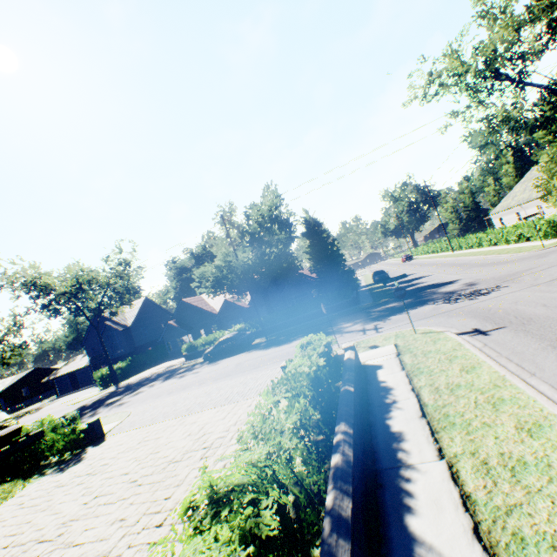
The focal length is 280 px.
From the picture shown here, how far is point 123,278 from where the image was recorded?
133ft

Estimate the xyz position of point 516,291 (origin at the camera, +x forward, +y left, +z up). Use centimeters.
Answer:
(1239, -1059, -56)

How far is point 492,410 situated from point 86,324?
307 feet

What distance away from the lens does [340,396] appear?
6.70 m

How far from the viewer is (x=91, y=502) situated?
7754mm

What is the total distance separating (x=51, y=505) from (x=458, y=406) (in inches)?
465

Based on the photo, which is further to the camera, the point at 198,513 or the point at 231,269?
the point at 231,269

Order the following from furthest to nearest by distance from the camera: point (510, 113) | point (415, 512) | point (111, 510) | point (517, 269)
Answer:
point (510, 113), point (517, 269), point (111, 510), point (415, 512)

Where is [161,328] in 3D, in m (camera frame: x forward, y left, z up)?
(51.12, 21.49, -9.19)

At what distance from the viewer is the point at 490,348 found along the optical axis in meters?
8.09

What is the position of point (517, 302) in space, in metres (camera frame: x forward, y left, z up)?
(10.93, -9.38, -0.94)

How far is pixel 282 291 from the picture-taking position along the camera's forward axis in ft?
118

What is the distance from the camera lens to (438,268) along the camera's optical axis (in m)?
30.6

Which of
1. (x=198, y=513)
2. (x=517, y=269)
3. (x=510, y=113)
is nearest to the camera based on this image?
(x=198, y=513)

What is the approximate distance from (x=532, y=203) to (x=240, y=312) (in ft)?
136

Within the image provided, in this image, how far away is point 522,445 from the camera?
434 cm

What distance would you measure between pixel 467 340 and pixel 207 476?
30.2 ft

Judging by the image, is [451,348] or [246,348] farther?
[246,348]

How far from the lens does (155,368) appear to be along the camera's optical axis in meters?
36.2

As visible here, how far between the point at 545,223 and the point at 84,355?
2671 inches

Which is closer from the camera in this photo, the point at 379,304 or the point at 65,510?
the point at 65,510

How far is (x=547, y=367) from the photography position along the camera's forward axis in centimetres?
622

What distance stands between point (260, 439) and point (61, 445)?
13.7m
